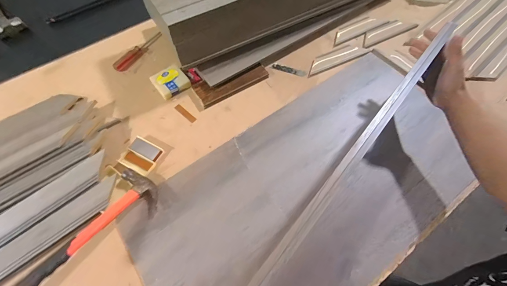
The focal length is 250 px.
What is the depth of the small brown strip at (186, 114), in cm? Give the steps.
Edge pixels: (176, 105), (194, 121)
Real size: about 5.8 cm
Apparent size = sqrt((194 - 176)^2 + (121 - 105)^2) = 24 px
Distance from the camera = focal length * real size / apparent size = 250 * 5.8 / 24 = 60.4 cm
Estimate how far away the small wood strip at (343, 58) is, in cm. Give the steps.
Edge pixels: (307, 75), (371, 49)
Real size: about 18.3 cm
Apparent size = sqrt((371 - 307)^2 + (75 - 49)^2) = 69 px
Distance from the camera = focal length * real size / apparent size = 250 * 18.3 / 69 = 66.3 cm
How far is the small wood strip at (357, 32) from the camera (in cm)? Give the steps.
Edge pixels: (333, 46), (389, 20)
Real size: about 17.5 cm
Apparent size = sqrt((389 - 333)^2 + (46 - 20)^2) = 62 px
Distance from the camera = focal length * real size / apparent size = 250 * 17.5 / 62 = 70.6 cm
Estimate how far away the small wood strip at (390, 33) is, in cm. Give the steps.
Edge pixels: (362, 46), (417, 23)
Real size: about 17.0 cm
Apparent size = sqrt((417 - 362)^2 + (46 - 23)^2) = 60 px
Distance from the camera = focal length * real size / apparent size = 250 * 17.0 / 60 = 70.8 cm
